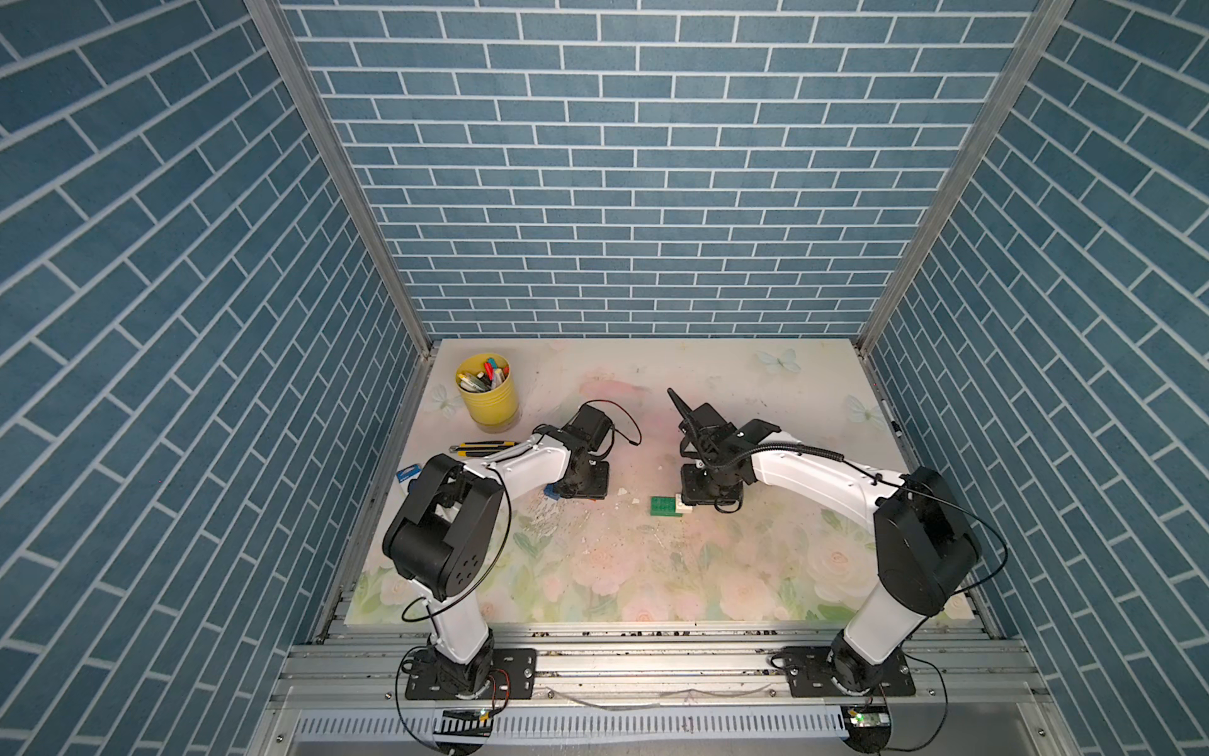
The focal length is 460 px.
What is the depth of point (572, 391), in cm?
113.2
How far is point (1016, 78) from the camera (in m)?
0.776
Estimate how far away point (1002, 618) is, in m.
0.833
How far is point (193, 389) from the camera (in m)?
0.599
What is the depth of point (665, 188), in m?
0.943
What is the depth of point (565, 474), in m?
0.691
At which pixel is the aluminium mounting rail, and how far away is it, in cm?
(601, 688), 74.5 cm
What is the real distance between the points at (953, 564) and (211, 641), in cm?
92.4
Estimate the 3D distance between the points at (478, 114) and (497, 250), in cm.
28.3
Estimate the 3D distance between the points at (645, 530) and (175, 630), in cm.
68.4
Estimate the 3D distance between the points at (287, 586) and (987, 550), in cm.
122.8
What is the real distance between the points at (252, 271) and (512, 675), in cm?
74.1
